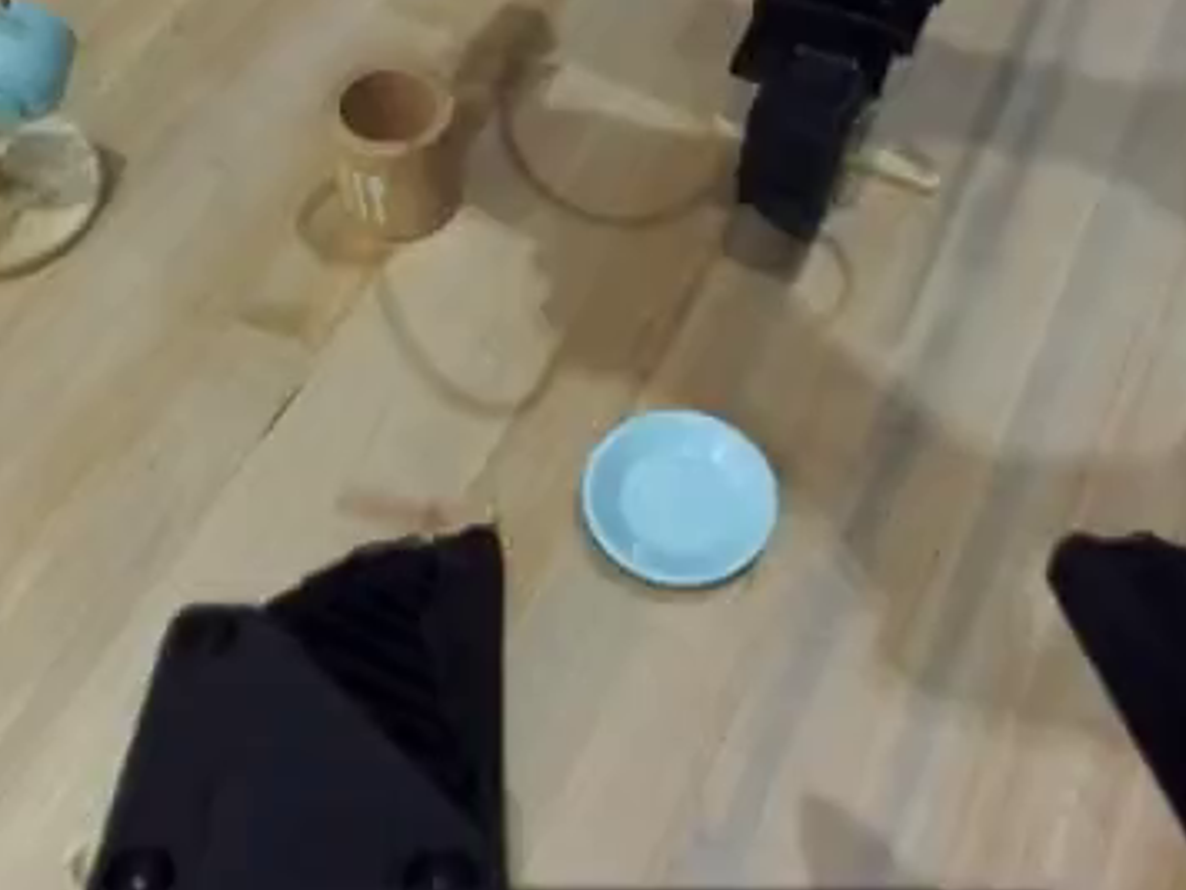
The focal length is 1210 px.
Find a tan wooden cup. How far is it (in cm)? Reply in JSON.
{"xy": [398, 178], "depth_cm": 53.5}
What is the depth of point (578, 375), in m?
0.535
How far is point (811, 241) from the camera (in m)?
0.568
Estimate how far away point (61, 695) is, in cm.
46.9
